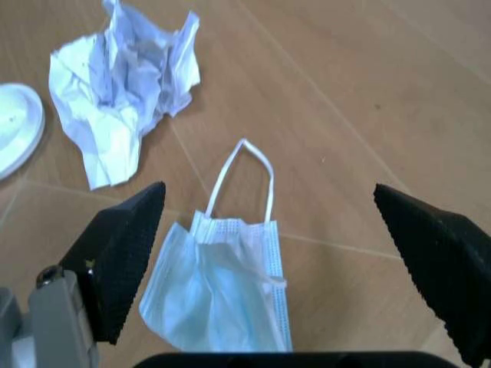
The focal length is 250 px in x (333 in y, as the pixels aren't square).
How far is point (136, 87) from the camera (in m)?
0.243
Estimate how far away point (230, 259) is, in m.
0.198
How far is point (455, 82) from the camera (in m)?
0.271
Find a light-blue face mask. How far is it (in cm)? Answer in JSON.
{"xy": [222, 307], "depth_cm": 18.6}
